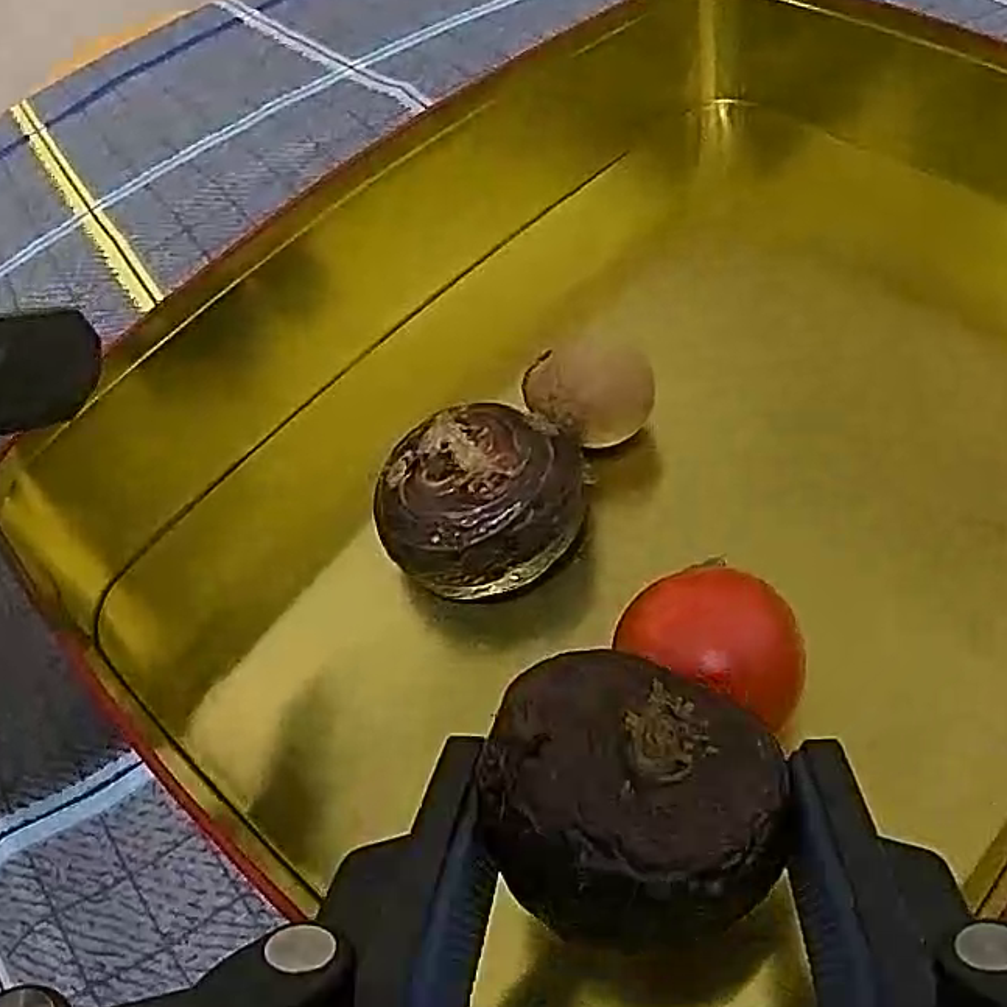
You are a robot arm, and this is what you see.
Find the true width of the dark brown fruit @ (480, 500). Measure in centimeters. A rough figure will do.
4 centimeters, roughly.
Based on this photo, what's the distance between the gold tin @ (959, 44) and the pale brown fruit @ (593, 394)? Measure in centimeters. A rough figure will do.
13 centimeters or so.
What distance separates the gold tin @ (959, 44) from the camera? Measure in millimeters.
Somewhere near 212 millimeters.
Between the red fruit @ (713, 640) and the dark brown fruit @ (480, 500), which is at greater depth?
Probably the dark brown fruit.
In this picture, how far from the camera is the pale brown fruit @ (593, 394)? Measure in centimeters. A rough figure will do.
Around 18 centimeters.
